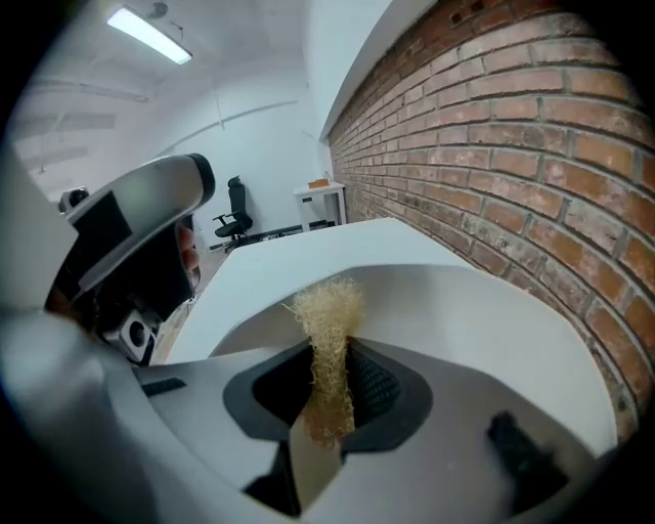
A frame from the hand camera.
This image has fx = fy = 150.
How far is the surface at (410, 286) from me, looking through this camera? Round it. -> 0.16 m
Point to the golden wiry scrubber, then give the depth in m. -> (329, 313), 0.10 m
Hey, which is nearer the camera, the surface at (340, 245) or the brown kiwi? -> I can't spot any brown kiwi.
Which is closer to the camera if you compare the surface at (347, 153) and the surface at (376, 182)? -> The surface at (376, 182)
